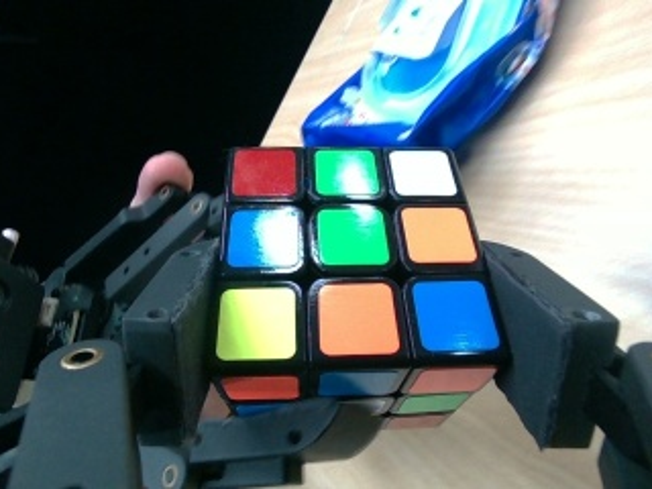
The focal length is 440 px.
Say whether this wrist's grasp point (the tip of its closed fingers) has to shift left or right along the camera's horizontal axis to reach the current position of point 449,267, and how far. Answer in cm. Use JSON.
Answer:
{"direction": "right", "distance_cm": 2.0}

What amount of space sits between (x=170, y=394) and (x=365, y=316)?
3.7cm

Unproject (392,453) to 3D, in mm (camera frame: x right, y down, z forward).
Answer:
(27, 87, 184)

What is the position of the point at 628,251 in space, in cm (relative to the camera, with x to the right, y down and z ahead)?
(9.8, 0.2, 14.5)

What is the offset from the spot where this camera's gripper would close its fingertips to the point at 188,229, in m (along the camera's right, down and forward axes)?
(-0.048, -0.011, 0.026)

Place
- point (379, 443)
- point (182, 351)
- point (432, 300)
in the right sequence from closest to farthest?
1. point (182, 351)
2. point (432, 300)
3. point (379, 443)

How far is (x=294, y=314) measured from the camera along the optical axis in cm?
8.3

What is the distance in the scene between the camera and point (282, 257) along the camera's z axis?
89 millimetres

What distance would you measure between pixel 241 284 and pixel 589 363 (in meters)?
0.06

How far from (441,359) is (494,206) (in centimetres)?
13.1

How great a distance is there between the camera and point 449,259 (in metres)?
0.09

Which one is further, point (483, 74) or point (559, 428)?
point (483, 74)

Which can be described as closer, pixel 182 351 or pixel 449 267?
pixel 182 351

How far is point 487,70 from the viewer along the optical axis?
0.20 m

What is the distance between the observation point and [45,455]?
4.6cm

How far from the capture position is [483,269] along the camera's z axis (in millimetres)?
92

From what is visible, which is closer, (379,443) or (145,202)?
(145,202)

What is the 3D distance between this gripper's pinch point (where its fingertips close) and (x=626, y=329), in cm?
9.2

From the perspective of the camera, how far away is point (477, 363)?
0.08 meters

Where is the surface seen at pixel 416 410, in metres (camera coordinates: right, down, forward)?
(0.020, 0.037, 0.099)

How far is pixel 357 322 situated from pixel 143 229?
0.326 feet

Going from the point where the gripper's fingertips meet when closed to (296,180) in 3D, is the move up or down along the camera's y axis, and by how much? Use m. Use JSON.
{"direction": "up", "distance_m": 0.021}

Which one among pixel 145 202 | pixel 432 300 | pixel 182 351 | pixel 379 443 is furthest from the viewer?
pixel 379 443

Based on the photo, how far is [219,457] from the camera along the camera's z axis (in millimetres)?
98

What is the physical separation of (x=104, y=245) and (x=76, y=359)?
0.327 feet

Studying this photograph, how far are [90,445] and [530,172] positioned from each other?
0.19 m

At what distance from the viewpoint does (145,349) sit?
6.3 cm
